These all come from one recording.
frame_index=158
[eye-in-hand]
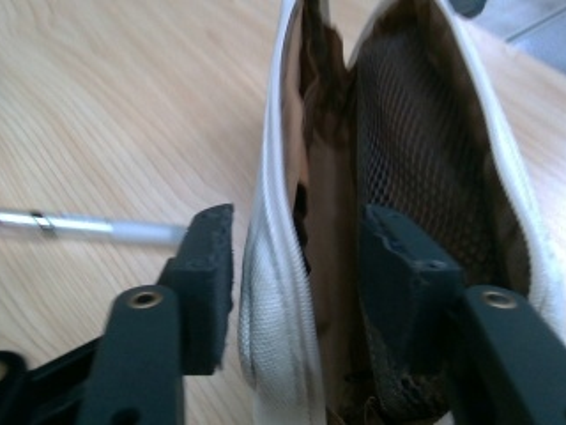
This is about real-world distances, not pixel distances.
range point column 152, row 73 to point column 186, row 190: 0.12 meters
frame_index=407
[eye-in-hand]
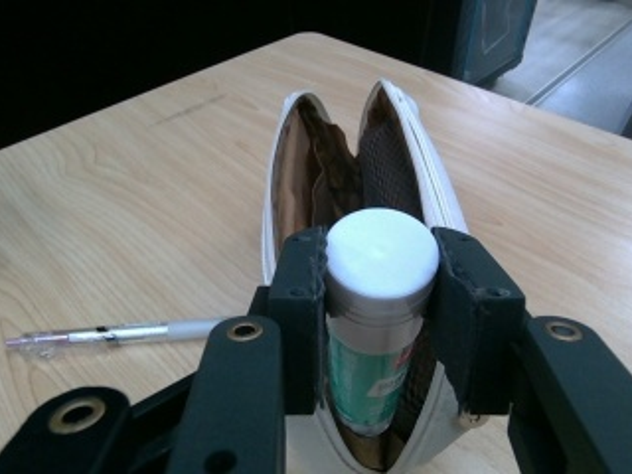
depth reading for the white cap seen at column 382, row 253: 0.09 meters
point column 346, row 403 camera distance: 0.14 meters
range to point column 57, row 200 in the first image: 0.21 meters
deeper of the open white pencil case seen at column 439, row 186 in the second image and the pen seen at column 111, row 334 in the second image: the pen
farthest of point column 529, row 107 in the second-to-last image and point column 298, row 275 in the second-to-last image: point column 529, row 107 in the second-to-last image
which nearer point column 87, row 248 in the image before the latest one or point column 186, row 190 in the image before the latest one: point column 87, row 248 in the image before the latest one
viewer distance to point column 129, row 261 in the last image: 0.31 meters
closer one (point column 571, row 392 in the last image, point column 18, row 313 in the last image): point column 571, row 392 in the last image
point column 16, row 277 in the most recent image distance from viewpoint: 0.31 meters
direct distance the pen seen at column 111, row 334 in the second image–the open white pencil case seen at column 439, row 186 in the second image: 0.20 meters
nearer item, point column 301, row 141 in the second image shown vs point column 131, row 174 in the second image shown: point column 301, row 141 in the second image shown
